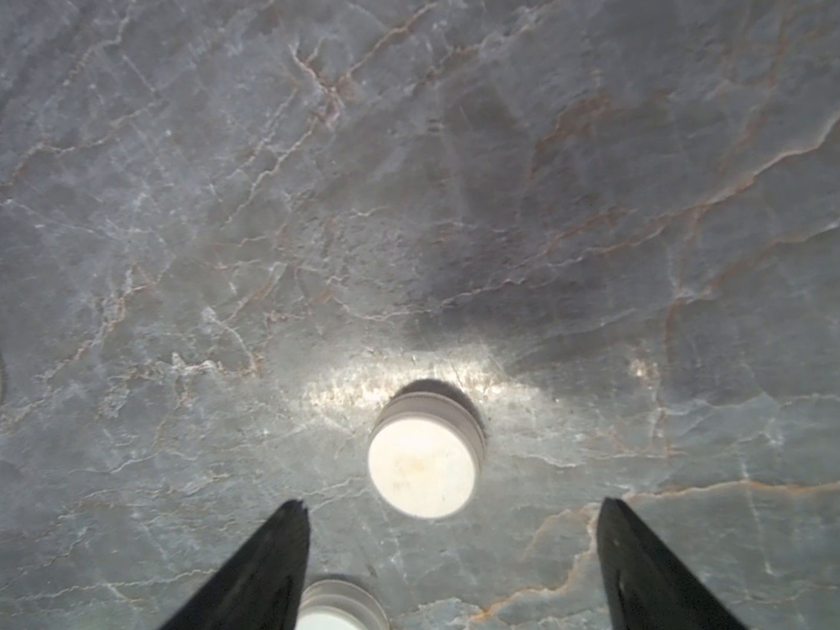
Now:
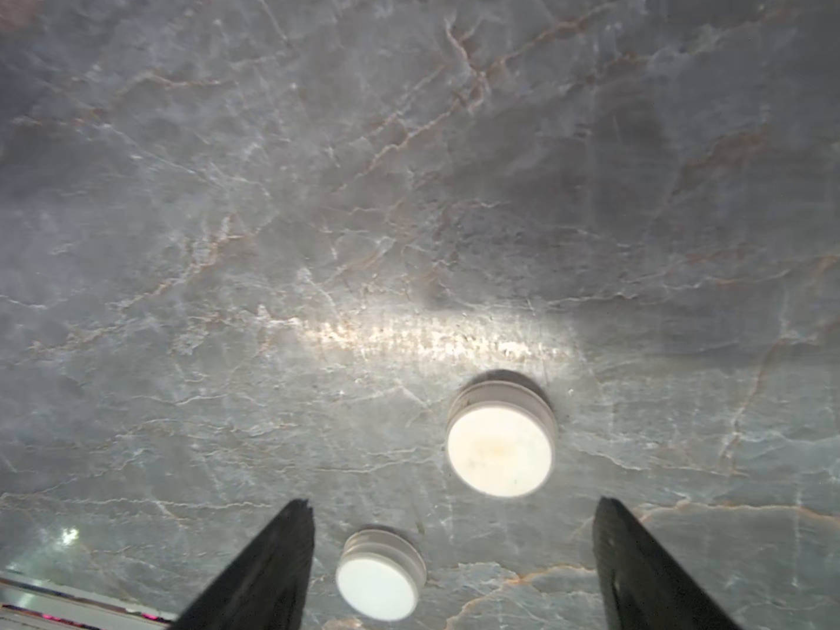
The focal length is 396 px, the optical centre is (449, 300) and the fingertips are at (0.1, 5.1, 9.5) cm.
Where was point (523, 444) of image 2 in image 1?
[442, 456]
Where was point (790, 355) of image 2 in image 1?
[690, 314]
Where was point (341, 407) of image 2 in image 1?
[268, 448]
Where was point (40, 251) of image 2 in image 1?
out of view
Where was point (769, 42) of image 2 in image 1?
[583, 11]
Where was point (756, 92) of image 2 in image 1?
[584, 59]
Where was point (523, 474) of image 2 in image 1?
[449, 489]
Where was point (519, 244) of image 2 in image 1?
[402, 247]
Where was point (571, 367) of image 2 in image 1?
[480, 365]
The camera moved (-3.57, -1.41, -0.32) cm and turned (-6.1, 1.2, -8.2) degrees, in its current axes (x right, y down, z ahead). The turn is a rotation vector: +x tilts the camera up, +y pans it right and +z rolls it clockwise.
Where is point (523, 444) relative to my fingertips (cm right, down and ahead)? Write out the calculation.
Same point in image 1: (442, 456)
Lens distortion: small
Corrected for the turn = (442, 456) rotated by (6.1, -1.2, 8.2) degrees = (416, 406)
Disparity in x = 416 - 523 = -107 px
Pixels from centre = 416 - 449 = -33 px
Depth = (focal length × move right - pixels from centre × move ahead) / disparity = (396 × (-3.57) - (-33) × (-0.32)) / (-107) = (-1413.72 - 10.56) / (-107) = -1424.28 / (-107) = 13.3 cm
Right of the camera ≈ 2.5 cm
Down from the camera ≈ 4.5 cm
From the fingertips = (right, down, depth) - fingertips = (2.5, 4.5, 13.3) - (0.1, 5.1, 9.5) = (2.4, -0.6, 3.8) cm
Between the fingers? no
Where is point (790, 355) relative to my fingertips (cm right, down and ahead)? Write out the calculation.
Same point in image 1: (690, 314)
Lens distortion: small
Corrected for the turn = (690, 314) rotated by (6.1, -1.2, 8.2) degrees = (677, 305)
Disparity in x = 677 - 790 = -113 px
Pixels from centre = 677 - 449 = 228 px
Depth = (focal length × move right - pixels from centre × move ahead) / disparity = (396 × (-3.57) - 228 × (-0.32)) / (-113) = (-1413.72 - (-72.96)) / (-113) = -1340.76 / (-113) = 11.9 cm
Right of the camera ≈ 10.2 cm
Down from the camera ≈ 1.5 cm
From the fingertips = (right, down, depth) - fingertips = (10.2, 1.5, 11.9) - (0.1, 5.1, 9.5) = (10.1, -3.6, 2.4) cm
Between the fingers? no
